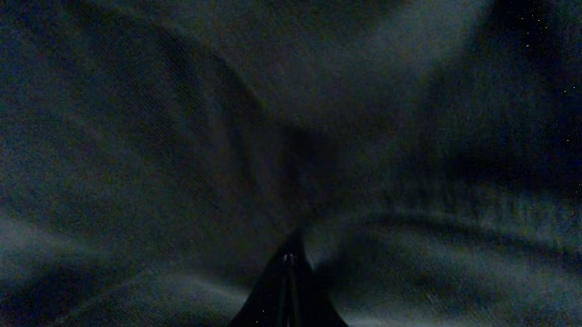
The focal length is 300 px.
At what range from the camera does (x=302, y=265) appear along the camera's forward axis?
8.2cm

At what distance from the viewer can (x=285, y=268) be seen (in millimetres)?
81

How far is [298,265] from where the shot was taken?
0.082 metres
